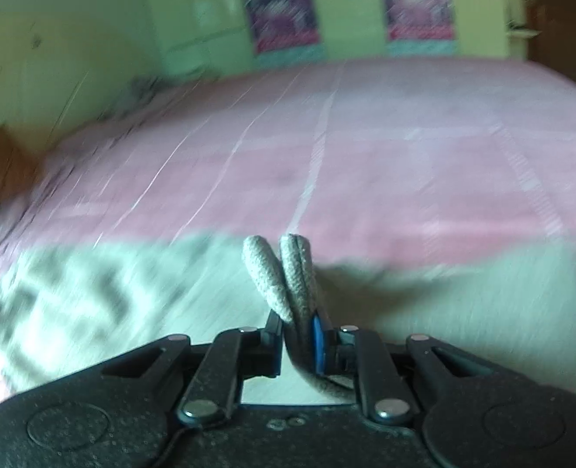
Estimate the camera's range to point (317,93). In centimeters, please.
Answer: It's roughly 78.8cm from the lens.
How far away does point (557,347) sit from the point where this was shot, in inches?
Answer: That's 6.2in.
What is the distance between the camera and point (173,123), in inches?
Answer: Depth: 34.8in.
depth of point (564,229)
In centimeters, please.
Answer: The camera is 26.1cm from point (564,229).
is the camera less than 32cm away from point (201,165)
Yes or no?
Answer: no
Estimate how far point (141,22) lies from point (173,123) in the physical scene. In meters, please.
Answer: ~1.432m
